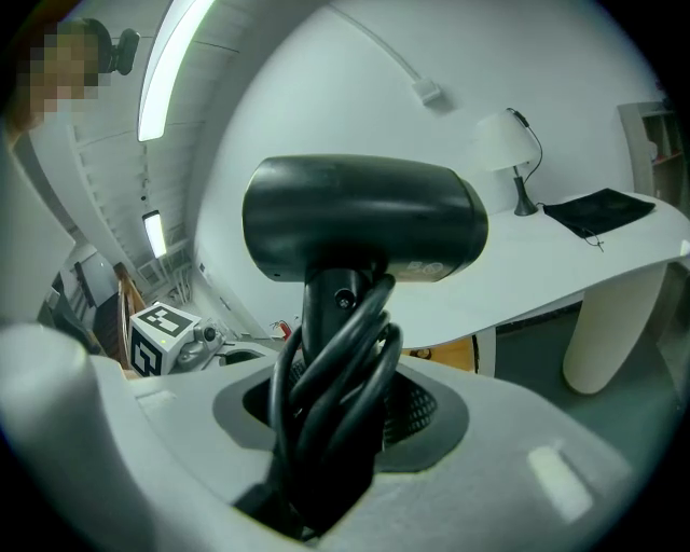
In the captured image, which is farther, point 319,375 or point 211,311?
point 211,311

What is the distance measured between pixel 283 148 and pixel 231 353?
1097 millimetres

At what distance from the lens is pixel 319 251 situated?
86 millimetres

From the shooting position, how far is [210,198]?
1426 mm

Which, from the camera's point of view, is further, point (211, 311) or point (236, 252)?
point (211, 311)

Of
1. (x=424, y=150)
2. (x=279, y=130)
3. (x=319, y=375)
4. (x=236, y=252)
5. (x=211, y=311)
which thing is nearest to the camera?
(x=319, y=375)

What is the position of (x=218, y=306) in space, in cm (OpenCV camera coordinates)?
(-317.1, 88.0, 353.3)

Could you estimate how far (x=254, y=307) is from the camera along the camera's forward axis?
218.9cm

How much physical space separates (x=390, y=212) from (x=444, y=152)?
29.45 inches

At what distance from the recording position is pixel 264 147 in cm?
86.2

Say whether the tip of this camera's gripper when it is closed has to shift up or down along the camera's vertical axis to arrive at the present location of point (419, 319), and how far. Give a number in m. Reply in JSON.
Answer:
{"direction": "down", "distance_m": 0.060}

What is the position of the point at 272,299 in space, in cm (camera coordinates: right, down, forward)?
(-79.6, 30.5, 175.5)

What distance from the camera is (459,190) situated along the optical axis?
0.261 ft

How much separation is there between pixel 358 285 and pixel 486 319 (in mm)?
323

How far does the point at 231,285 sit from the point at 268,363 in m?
2.765

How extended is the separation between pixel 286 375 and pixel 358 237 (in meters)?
0.079

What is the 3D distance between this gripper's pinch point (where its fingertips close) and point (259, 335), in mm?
3449

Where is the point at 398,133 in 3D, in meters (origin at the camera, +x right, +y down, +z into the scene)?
(0.241, -0.598, 0.548)

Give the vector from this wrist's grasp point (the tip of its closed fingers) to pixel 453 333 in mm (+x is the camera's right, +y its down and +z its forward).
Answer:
(227, 68, 167)

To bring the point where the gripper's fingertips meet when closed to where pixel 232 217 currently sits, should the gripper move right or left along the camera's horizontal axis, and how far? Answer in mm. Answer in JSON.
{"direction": "left", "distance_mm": 1081}

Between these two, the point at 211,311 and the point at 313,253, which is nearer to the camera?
the point at 313,253

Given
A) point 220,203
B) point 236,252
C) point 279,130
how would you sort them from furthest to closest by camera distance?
point 236,252 → point 220,203 → point 279,130

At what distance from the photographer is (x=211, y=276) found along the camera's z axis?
2637 millimetres

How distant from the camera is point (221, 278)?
2.387 m

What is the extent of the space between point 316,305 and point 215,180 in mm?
1948

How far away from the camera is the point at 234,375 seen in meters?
0.063

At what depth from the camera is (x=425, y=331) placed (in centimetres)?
32.1
